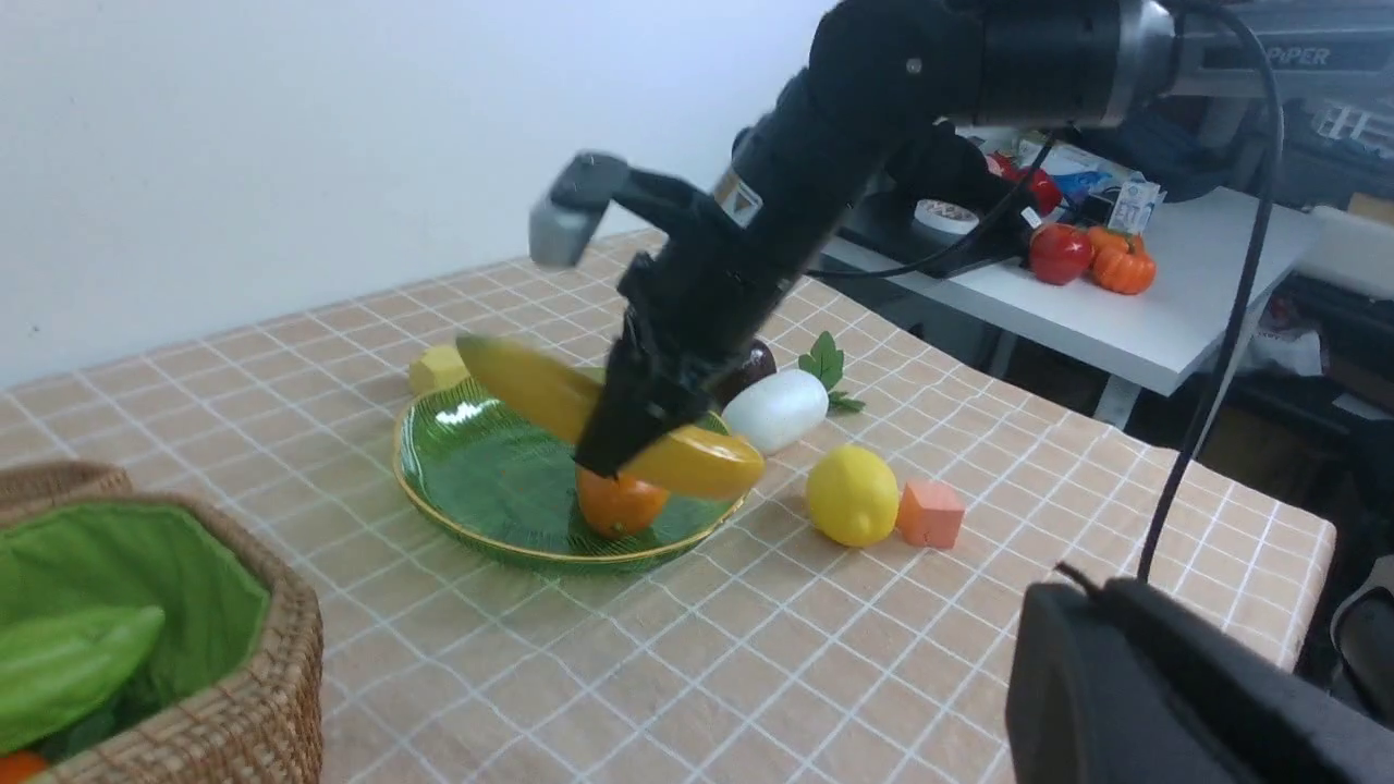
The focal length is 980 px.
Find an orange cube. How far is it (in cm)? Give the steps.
Location: (932, 512)
Opposite edges: (926, 547), (936, 481)
Span in pixels = sqrt((936 - 926)**2 + (547 - 481)**2) = 67 px
Actual span ~ 5.0 cm
Depth = focal length * actual span / span in pixels = 980 * 5.0 / 67 = 73.1 cm
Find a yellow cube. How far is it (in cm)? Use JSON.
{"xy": [439, 368], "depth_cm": 75.6}
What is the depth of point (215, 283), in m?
0.81
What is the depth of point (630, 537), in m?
0.66
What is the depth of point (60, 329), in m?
0.73
